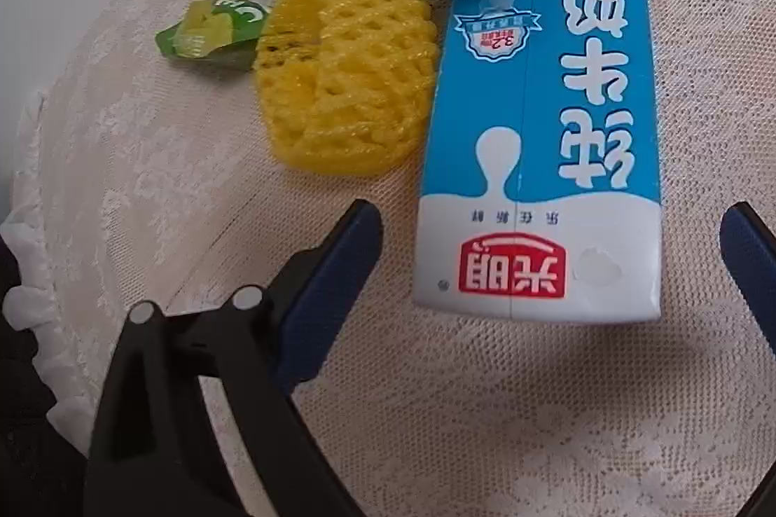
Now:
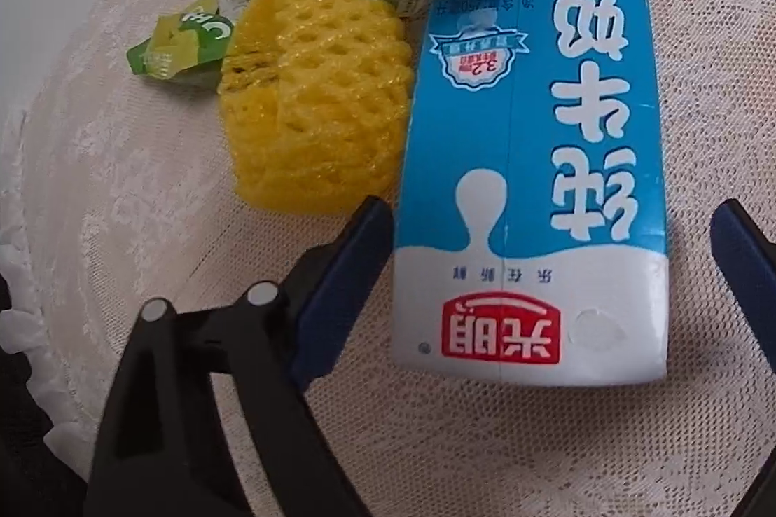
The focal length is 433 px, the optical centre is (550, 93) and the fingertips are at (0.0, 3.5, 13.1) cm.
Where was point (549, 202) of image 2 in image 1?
[558, 155]
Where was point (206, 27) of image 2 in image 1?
[239, 11]
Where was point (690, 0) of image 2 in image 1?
out of view
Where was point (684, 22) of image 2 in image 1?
[681, 12]
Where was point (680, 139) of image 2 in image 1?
[676, 115]
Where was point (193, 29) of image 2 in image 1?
[226, 12]
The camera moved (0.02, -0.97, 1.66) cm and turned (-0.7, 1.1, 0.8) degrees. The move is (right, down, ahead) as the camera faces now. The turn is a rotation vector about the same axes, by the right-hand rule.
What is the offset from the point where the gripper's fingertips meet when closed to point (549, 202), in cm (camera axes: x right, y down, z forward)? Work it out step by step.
Same point in image 1: (558, 155)
Lens distortion: small
With the camera's turn undone = (558, 155) rotated by (0.7, -1.1, -0.8) degrees = (551, 150)
Shift in y = 150 - 202 = -52 px
Pixels from centre = 150 - 93 = 57 px
Depth = (focal length * move down - pixels from centre * move ahead) / shift = (433 * (-0.97) - 57 * 1.66) / (-52) = (-420.01 - 94.62) / (-52) = -514.63 / (-52) = 9.9 cm
Right of the camera = (x - centre x) * depth / focal length = (549 - 550) * 9.9 / 433 = 0.0 cm
Down from the camera = (y - centre y) * depth / focal length = (202 - 93) * 9.9 / 433 = 2.5 cm
Offset = (right, down, depth) - fingertips = (0.0, 2.5, 9.9) - (0.0, 3.5, 13.1) = (0.0, -1.0, -3.2) cm
Is that point where the fingertips would close? maybe
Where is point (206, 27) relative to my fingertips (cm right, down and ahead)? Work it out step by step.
Same point in image 1: (239, 11)
Lens distortion: too large to triangulate
Estimated depth ~ 14.5 cm
Right of the camera ~ -15.2 cm
Down from the camera ~ -2.9 cm
Offset = (right, down, depth) - fingertips = (-15.2, -2.9, 14.5) - (0.0, 3.5, 13.1) = (-15.2, -6.4, 1.4) cm
Is that point where the fingertips would close? no
